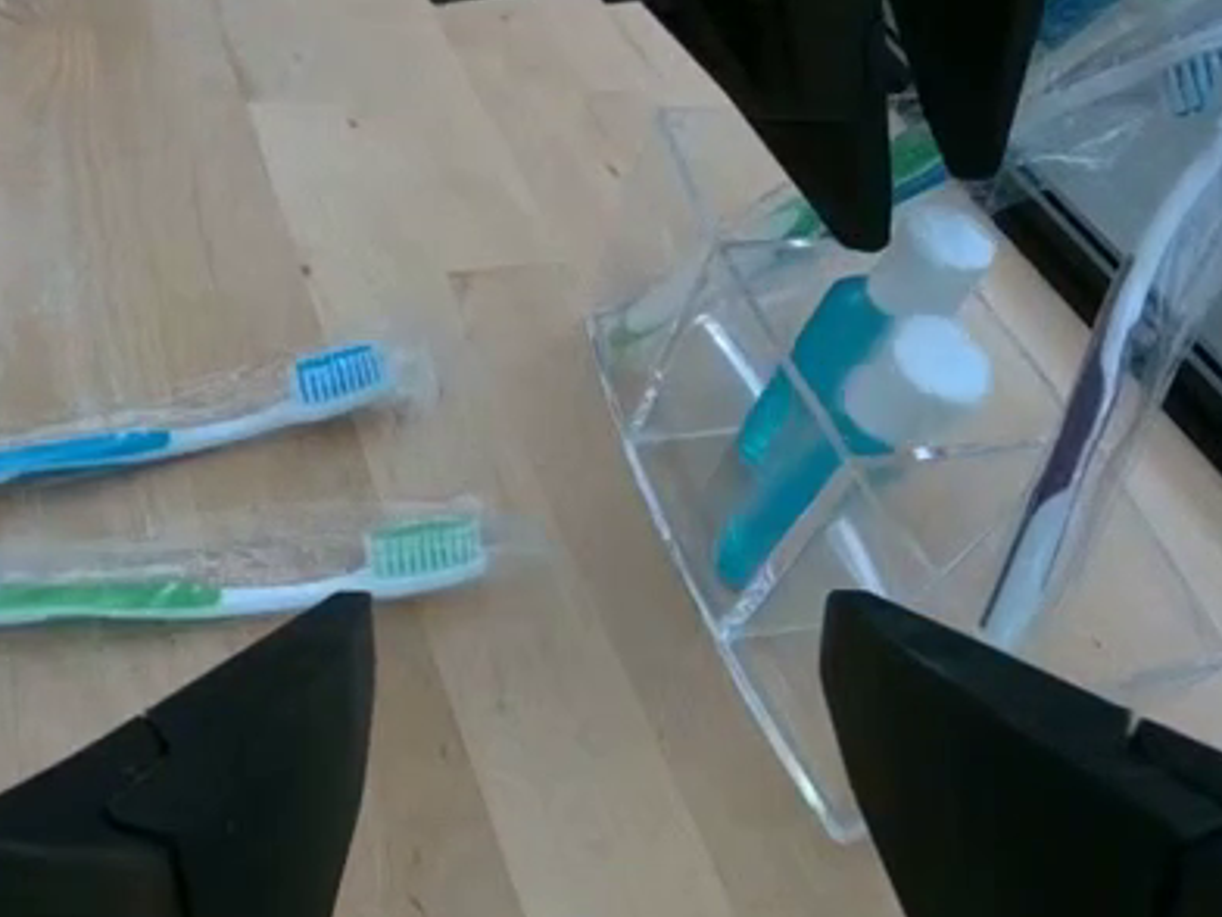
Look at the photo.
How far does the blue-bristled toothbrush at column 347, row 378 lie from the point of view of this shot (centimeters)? 28.1cm
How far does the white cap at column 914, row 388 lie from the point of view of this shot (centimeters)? 21.6cm
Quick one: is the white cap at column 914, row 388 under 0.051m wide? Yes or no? Yes
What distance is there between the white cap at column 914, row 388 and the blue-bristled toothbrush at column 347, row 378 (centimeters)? 14.7cm
